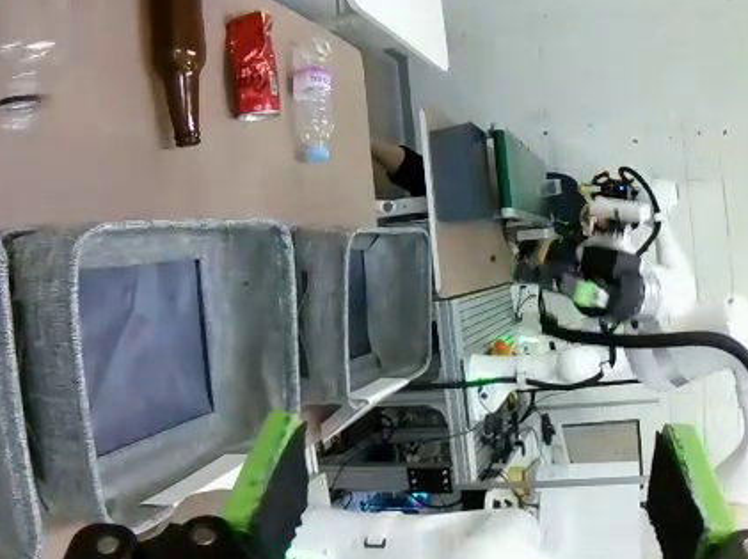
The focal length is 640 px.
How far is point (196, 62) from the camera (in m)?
0.582
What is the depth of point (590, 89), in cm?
344.2
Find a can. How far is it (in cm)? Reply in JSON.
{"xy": [251, 50], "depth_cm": 69.4}
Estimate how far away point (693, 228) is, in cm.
331.9
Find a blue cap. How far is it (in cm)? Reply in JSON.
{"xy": [318, 153], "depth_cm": 84.3}
